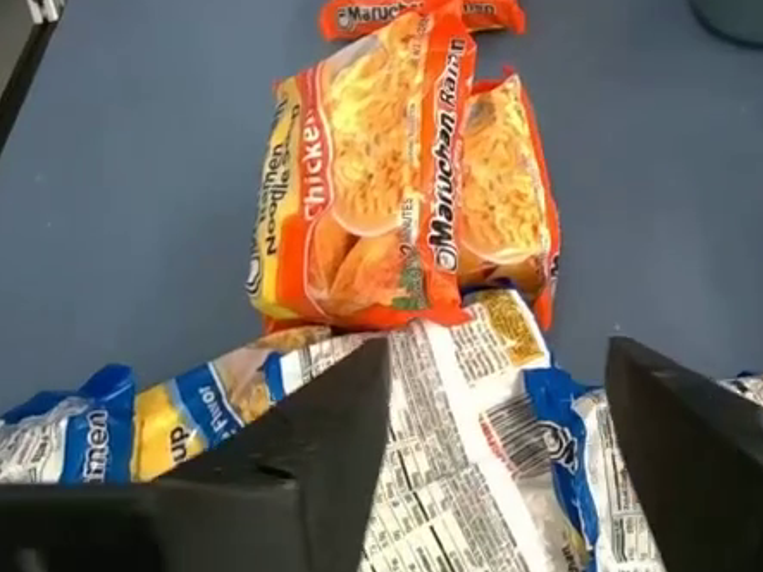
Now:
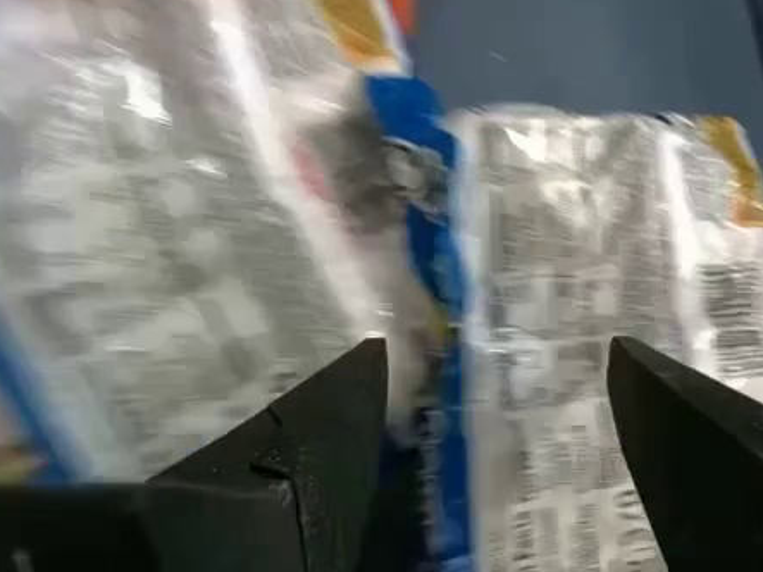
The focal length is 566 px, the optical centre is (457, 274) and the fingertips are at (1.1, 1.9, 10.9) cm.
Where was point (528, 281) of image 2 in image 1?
[640, 517]
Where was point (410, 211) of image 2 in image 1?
[557, 466]
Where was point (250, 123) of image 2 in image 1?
[458, 411]
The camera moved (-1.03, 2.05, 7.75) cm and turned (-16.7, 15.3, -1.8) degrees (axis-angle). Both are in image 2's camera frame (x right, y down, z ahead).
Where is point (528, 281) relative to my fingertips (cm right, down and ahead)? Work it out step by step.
Same point in image 1: (640, 517)
Lens distortion: small
Corrected for the turn = (640, 517) rotated by (16.7, -15.3, 1.8) degrees = (470, 334)
Shift in x = 470 - 528 = -58 px
Pixels from centre = 470 - 457 = 13 px
Depth = (focal length * move right - pixels from centre * move ahead) / shift = (566 * (-1.03) - 13 * 7.75) / (-58) = (-582.98 - 100.75) / (-58) = -683.73 / (-58) = 11.8 cm
Right of the camera = (x - centre x) * depth / focal length = (528 - 457) * 11.8 / 566 = 1.5 cm
Down from the camera = (y - centre y) * depth / focal length = (281 - 274) * 11.8 / 566 = 0.1 cm
Offset = (right, down, depth) - fingertips = (1.5, 0.1, 11.8) - (1.1, 1.9, 10.9) = (0.4, -1.8, 0.9) cm
Between the fingers? maybe
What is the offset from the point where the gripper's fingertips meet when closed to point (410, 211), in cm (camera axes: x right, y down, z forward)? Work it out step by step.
Same point in image 1: (557, 466)
Lens distortion: small
Corrected for the turn = (557, 466) rotated by (16.7, -15.3, 1.8) degrees = (399, 293)
Shift in y = 293 - 211 = 82 px
Pixels from centre = 293 - 274 = 19 px
Depth = (focal length * move down - pixels from centre * move ahead) / shift = (566 * 2.05 - 19 * 7.75) / 82 = (1160.3 - 147.25) / 82 = 1013.05 / 82 = 12.4 cm
Right of the camera = (x - centre x) * depth / focal length = (410 - 457) * 12.4 / 566 = -1.0 cm
Down from the camera = (y - centre y) * depth / focal length = (211 - 274) * 12.4 / 566 = -1.4 cm
Offset = (right, down, depth) - fingertips = (-1.0, -1.4, 12.4) - (1.1, 1.9, 10.9) = (-2.1, -3.3, 1.5) cm
Between the fingers? no
